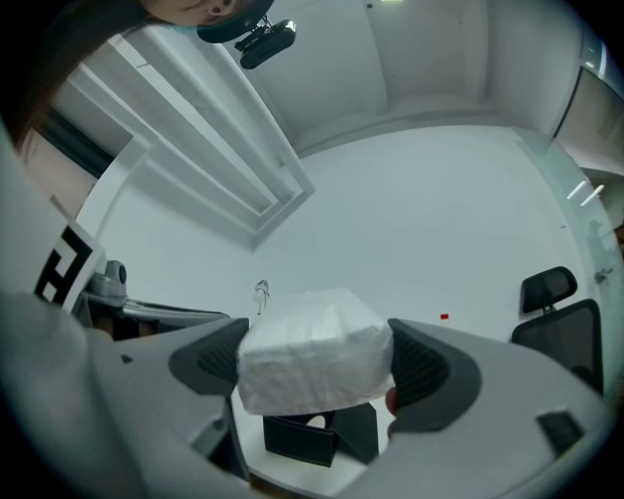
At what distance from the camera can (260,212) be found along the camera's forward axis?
1311 mm

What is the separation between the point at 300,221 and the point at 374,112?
5.880 ft

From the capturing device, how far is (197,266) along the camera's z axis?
0.753 meters

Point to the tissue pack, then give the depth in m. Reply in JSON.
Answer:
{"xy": [315, 360], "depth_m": 0.062}

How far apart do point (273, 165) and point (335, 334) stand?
5.656 ft

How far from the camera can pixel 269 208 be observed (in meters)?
1.283

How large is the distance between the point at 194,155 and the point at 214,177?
0.686 ft

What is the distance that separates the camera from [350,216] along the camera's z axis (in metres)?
0.923

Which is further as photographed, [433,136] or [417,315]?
[433,136]

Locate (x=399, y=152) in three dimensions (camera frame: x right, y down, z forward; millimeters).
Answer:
(671, -739, 946)

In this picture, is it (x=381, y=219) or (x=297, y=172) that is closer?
(x=381, y=219)

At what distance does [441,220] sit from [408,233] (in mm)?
210

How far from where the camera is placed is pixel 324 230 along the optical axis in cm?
96.4

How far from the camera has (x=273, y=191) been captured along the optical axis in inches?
43.76

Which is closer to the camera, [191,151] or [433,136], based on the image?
[191,151]

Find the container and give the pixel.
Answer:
(313, 437)

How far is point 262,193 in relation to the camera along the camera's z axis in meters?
1.175

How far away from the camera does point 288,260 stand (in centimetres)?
99.0

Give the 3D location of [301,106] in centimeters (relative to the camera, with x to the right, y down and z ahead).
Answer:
(-13.4, -182.7, 150.0)
